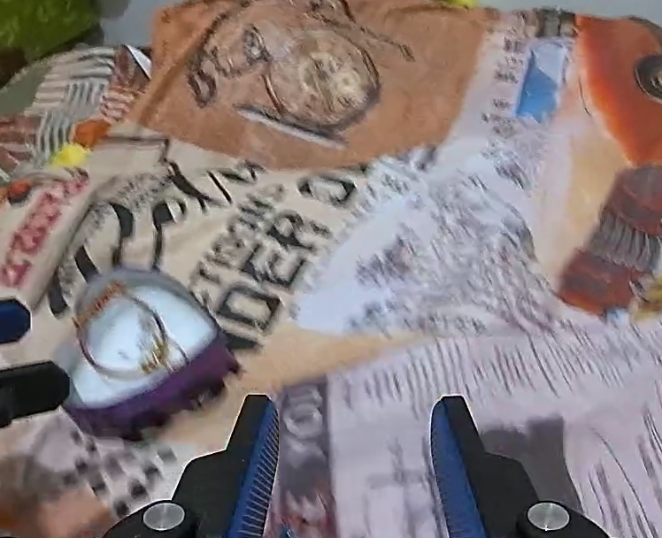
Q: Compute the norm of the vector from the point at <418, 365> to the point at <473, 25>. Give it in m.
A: 0.611 metres
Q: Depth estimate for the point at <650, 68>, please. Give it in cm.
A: 54.4 centimetres
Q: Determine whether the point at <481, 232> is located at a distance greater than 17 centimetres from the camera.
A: yes
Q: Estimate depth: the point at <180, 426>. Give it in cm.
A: 27.8 centimetres
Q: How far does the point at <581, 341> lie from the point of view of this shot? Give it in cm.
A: 28.3 centimetres
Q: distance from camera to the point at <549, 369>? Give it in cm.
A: 26.6 centimetres
